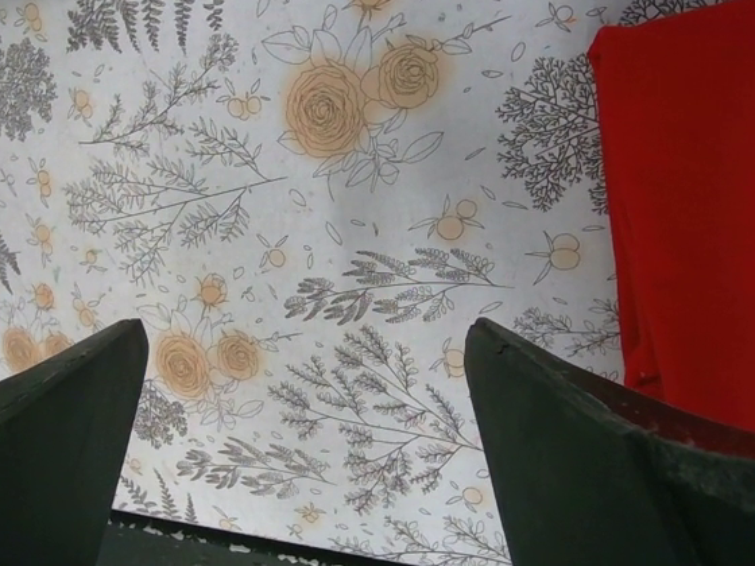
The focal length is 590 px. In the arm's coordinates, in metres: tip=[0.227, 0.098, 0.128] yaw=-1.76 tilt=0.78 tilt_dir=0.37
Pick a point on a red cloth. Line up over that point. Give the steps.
Red cloth: pixel (735, 81)
Spot straight below the gripper: (436, 239)
Gap right in the image ≈ 0.097 m
Gap up in the image ≈ 0.063 m
Image right, in the arm's axes = (cos(yaw), sin(yaw)) = (cos(-1.76), sin(-1.76)) = (-0.188, -0.982)
Image up, in the arm's axes = (-sin(yaw), cos(yaw)) = (0.982, -0.188)
Move = gap right × image right + gap up × image up = 0.097 × (-0.188, -0.982) + 0.063 × (0.982, -0.188) = (0.044, -0.107) m
New position = tip + move = (0.227, 0.098) + (0.044, -0.107) = (0.271, -0.009) m
Distance to move = √(0.044² + (-0.107)²) = 0.116 m
Already lined up (within 0.02 m)? 0.116 ≥ 0.02, so no
